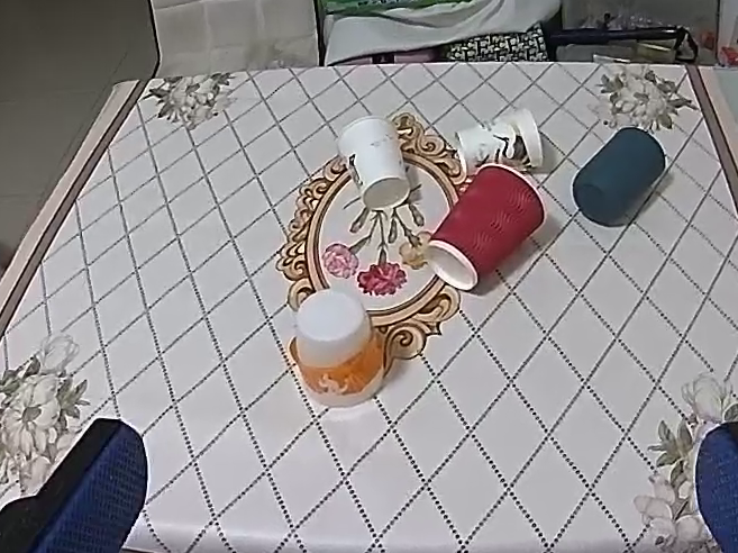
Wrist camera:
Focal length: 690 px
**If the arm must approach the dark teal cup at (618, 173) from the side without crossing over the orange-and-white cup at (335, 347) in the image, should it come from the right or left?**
Right.

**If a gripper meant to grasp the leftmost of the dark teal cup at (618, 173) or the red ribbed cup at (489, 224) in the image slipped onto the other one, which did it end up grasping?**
The dark teal cup.

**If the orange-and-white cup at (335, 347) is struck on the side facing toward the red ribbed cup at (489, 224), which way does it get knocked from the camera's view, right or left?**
Left.

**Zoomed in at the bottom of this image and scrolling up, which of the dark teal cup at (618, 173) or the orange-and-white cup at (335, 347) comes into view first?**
The orange-and-white cup.

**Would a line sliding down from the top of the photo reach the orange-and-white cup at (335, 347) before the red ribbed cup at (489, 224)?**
No.

